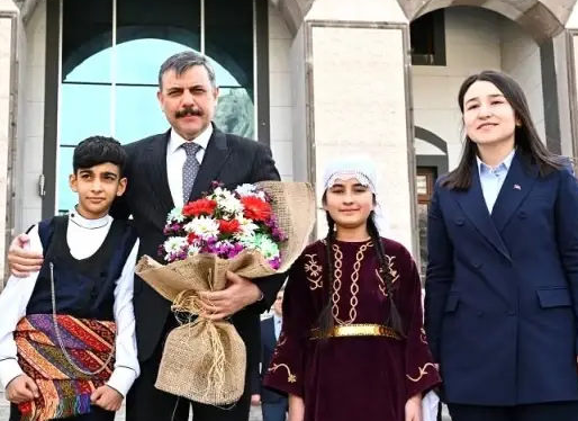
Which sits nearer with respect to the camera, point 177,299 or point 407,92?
point 177,299

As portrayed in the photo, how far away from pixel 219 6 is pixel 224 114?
5.46ft

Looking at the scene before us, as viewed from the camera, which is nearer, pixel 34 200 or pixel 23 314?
pixel 23 314

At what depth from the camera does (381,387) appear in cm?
351

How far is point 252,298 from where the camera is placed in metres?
3.42

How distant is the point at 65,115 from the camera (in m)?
14.2

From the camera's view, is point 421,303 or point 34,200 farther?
point 34,200

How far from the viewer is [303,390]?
366 centimetres

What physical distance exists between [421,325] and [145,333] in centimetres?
98

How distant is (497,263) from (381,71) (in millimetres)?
9832

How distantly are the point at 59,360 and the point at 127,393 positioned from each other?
271 mm

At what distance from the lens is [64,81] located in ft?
46.9

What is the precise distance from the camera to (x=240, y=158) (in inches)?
148

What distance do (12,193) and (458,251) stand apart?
9437 mm

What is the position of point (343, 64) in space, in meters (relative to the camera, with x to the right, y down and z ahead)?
(0.70, -1.89, 13.13)

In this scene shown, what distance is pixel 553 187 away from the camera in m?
3.62

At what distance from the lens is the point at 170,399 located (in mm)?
3529

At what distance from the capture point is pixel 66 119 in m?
14.2

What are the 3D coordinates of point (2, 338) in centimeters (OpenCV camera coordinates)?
(-100, 45, 343)

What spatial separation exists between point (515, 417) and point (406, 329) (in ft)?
1.56

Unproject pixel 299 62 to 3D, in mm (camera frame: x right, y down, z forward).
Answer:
(132, -1967, 13443)
